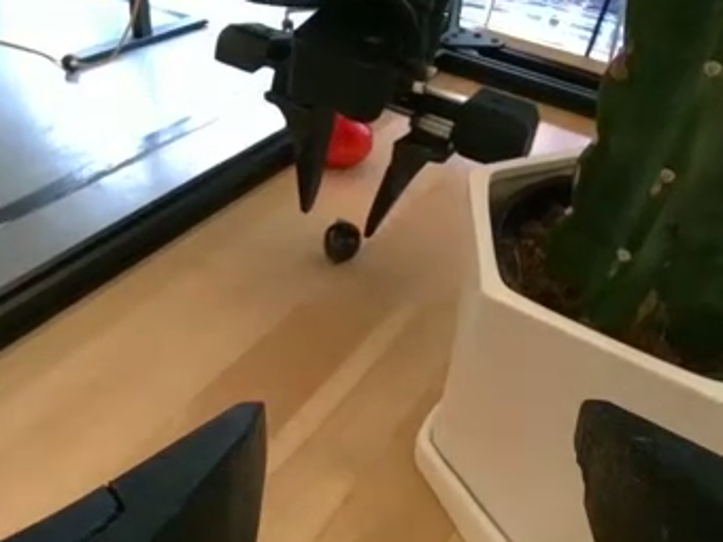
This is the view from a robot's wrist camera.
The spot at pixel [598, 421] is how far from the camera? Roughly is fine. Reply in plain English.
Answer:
The range from the camera to the spot at pixel [598, 421] is 10 centimetres.
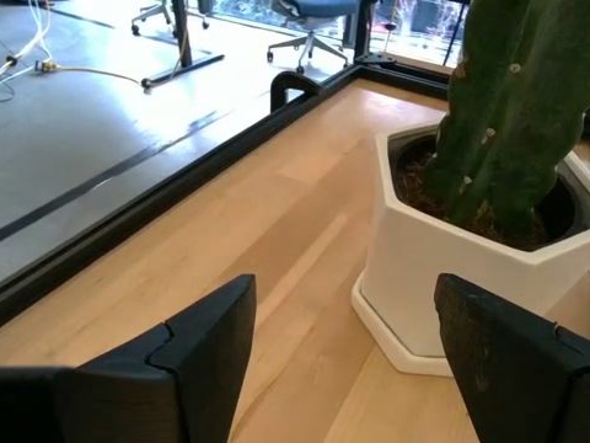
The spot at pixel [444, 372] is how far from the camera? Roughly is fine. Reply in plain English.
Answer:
The range from the camera to the spot at pixel [444, 372] is 27 centimetres.
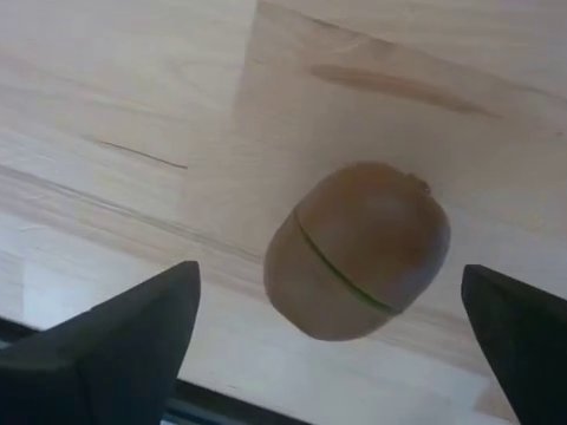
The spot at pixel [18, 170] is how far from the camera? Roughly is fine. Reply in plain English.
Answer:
The range from the camera to the spot at pixel [18, 170] is 18 centimetres.
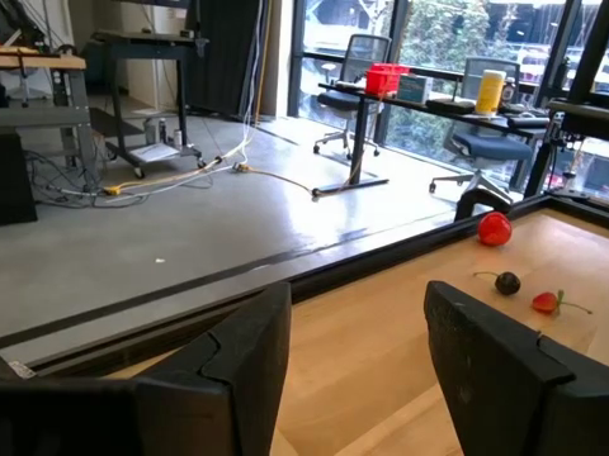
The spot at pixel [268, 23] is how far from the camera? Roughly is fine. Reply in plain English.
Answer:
The range from the camera to the spot at pixel [268, 23] is 356 centimetres.
